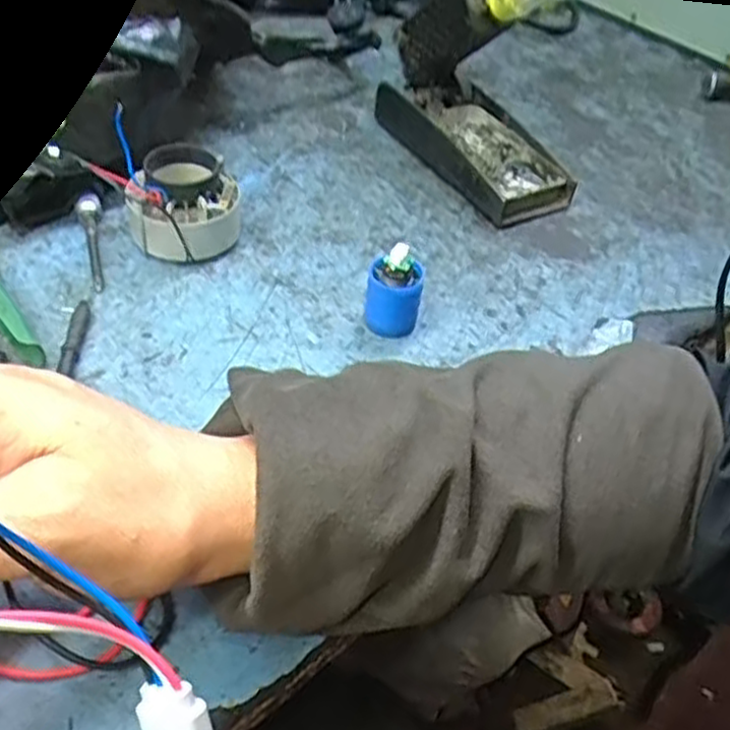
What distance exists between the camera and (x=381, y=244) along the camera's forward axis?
0.507m

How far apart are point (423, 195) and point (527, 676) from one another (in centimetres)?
80.7

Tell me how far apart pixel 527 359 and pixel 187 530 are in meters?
0.169

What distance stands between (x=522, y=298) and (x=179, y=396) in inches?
8.56

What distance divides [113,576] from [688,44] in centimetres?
107.4

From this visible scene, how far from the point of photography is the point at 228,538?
25.8cm

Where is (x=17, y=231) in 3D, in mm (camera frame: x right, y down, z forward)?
(-217, -84, 486)

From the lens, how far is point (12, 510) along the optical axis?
220 mm

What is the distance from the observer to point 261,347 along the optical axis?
435 millimetres

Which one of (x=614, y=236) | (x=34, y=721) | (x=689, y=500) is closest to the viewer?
(x=34, y=721)

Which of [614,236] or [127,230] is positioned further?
[614,236]

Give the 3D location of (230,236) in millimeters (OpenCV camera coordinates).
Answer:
(-84, -80, 485)

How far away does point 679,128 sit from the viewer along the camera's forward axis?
0.682 metres

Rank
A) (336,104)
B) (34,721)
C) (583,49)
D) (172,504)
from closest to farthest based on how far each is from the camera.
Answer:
(172,504), (34,721), (336,104), (583,49)

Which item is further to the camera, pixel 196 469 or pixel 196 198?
pixel 196 198

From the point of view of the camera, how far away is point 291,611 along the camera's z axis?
0.279 m

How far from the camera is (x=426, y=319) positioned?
463 millimetres

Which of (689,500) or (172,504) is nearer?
(172,504)

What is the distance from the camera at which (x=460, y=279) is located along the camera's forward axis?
495mm

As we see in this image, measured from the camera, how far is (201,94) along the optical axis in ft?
2.072

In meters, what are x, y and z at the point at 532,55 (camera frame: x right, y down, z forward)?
(0.162, -0.300, 0.753)

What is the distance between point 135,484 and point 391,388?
10.9cm

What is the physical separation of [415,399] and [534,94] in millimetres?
496
